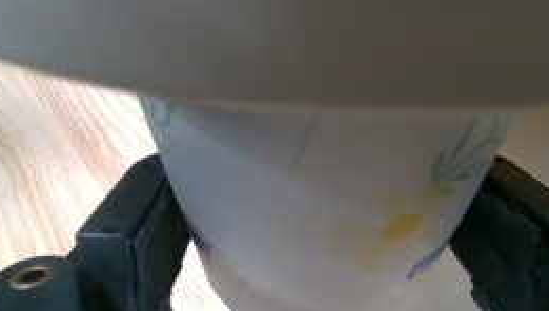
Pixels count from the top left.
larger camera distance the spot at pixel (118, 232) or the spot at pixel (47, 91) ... spot at pixel (47, 91)
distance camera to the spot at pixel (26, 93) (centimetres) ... 34
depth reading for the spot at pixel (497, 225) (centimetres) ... 8
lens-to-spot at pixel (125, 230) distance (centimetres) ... 7
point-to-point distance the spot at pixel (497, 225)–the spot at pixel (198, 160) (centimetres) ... 5
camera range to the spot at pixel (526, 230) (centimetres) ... 7
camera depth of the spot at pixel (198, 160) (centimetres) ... 6
